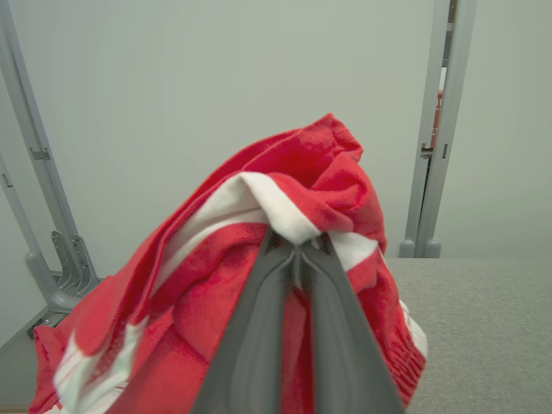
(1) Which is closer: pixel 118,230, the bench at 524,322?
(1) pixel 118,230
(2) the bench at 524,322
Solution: 2
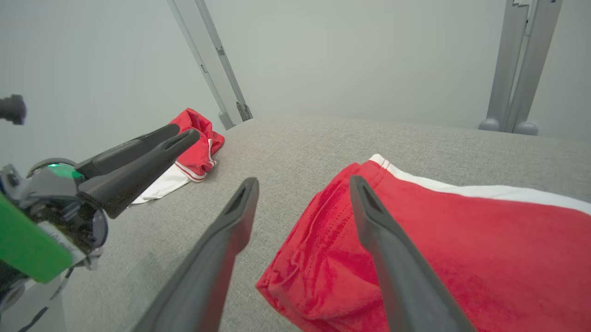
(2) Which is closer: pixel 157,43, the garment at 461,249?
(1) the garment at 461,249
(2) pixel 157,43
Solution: 1
